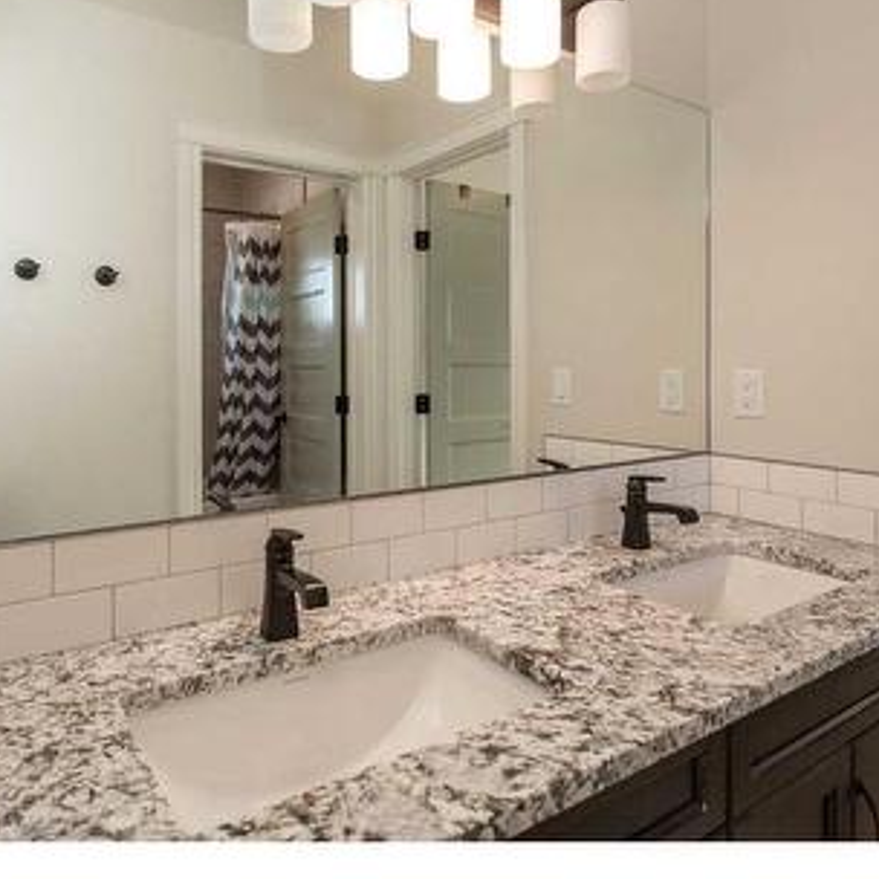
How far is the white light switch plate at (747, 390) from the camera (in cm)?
152.4
